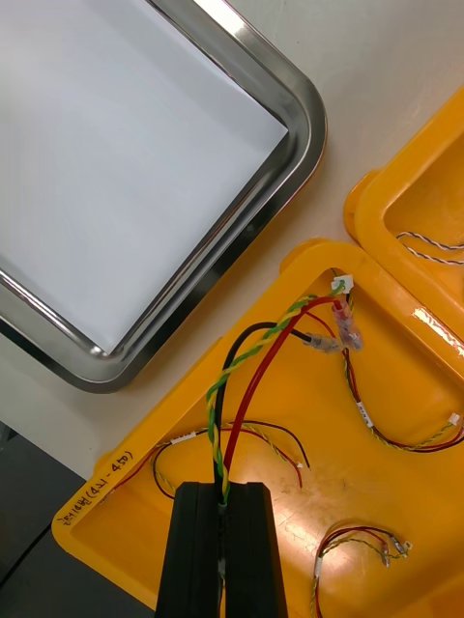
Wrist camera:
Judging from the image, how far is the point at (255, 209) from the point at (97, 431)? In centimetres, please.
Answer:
23.8 centimetres
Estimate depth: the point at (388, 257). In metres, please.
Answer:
0.202 metres
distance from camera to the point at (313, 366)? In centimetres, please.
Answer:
29.4 centimetres
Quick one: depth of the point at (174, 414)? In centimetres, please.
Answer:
24.4 centimetres
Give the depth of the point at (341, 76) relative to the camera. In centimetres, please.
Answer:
23.6 centimetres
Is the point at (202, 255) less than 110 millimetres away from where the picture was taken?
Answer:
no
